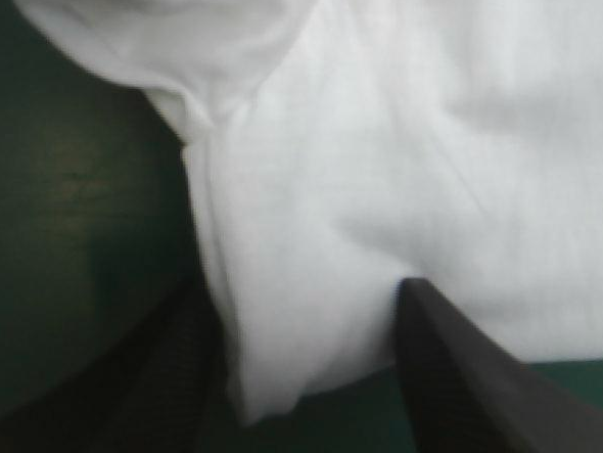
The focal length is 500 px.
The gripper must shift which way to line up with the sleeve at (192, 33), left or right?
Left.
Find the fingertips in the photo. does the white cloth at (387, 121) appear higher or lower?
Higher.
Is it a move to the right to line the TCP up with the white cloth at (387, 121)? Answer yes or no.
Yes.
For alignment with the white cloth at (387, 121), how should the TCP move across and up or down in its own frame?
1.7 cm to the right, then 4.6 cm up.
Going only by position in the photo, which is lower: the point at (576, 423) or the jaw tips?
The point at (576, 423).
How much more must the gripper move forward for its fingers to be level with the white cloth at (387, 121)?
0.5 cm.
